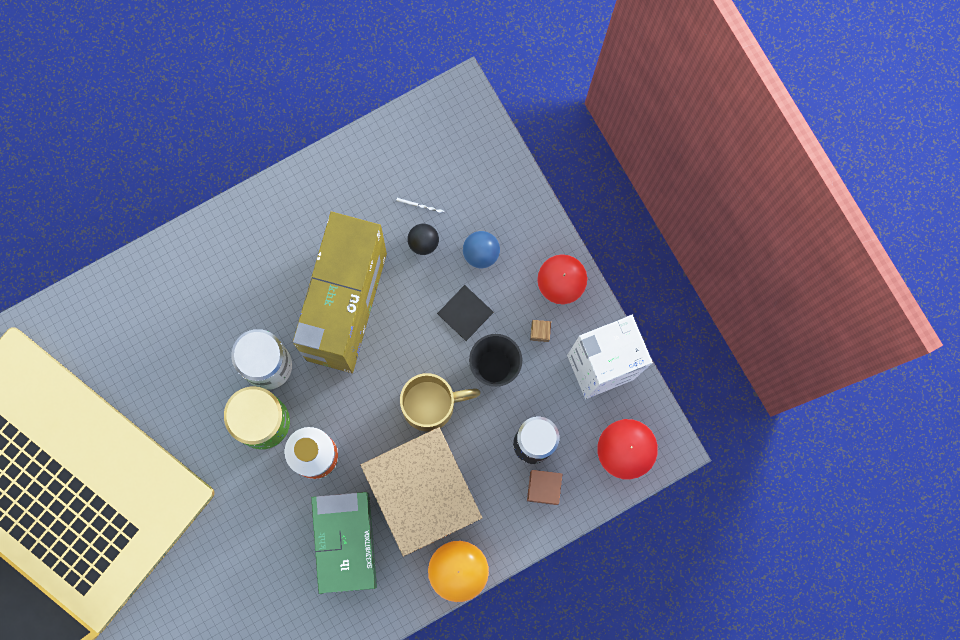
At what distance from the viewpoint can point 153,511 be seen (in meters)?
2.047

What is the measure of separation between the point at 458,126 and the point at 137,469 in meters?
0.636

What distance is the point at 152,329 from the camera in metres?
2.094

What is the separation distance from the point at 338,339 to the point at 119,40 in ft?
3.971

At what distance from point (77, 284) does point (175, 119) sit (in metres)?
0.812

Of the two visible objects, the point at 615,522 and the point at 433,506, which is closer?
the point at 433,506

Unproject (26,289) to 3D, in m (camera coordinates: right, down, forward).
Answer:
(-0.817, -0.055, 2.796)

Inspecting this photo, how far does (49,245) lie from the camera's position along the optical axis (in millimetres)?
2808

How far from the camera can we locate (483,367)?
2092 mm

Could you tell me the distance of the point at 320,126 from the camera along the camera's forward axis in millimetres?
2851

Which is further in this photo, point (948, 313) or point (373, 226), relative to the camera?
point (948, 313)

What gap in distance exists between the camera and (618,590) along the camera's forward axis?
2.741 metres

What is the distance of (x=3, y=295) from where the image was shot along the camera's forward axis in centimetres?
279.3

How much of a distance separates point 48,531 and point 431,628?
87.8cm

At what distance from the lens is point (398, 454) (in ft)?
6.538

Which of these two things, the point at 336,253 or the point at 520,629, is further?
the point at 520,629

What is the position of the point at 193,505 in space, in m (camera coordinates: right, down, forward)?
(-0.378, 0.245, 2.050)
